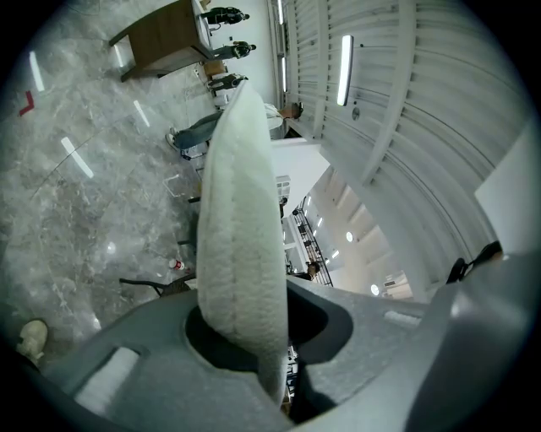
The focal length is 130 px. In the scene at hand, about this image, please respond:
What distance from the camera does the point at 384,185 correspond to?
62.39 inches

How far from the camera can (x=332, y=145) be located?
2654 millimetres

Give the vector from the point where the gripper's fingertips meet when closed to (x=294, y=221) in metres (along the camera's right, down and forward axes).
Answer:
(1.675, 0.437, 7.954)

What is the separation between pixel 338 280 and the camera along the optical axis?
5486 millimetres

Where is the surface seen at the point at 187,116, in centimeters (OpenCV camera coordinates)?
(-146.6, -176.3, 174.0)

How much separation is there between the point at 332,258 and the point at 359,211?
9.407 ft

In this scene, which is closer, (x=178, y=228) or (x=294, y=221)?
(x=178, y=228)

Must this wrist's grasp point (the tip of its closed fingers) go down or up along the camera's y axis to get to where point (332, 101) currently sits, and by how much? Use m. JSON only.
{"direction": "up", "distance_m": 2.559}

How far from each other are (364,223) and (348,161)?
185.44 inches

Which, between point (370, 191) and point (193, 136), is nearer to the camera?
point (193, 136)

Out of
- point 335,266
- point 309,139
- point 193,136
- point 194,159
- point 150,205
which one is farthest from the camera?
point 335,266

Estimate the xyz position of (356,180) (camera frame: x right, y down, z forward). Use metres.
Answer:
(1.545, -0.581, 1.947)

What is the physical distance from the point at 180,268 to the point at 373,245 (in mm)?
7018

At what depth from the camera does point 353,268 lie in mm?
5524

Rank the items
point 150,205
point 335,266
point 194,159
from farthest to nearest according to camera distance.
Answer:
point 335,266
point 194,159
point 150,205

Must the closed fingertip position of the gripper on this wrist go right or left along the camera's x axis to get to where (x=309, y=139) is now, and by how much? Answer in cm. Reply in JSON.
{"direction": "right", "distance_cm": 111.9}

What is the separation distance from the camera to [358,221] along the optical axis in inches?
230.92

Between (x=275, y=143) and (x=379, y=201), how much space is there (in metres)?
2.591

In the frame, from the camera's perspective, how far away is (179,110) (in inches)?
57.74

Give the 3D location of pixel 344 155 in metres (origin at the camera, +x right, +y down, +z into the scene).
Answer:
(1.628, -1.251, 2.355)

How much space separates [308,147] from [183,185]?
290.0cm

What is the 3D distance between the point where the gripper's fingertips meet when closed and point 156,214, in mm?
1388

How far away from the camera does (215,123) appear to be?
123.5 cm

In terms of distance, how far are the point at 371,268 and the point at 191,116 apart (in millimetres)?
8670

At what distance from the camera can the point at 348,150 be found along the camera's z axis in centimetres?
218.5

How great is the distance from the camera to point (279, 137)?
17.439 ft

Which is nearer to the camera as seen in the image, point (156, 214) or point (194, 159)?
point (156, 214)
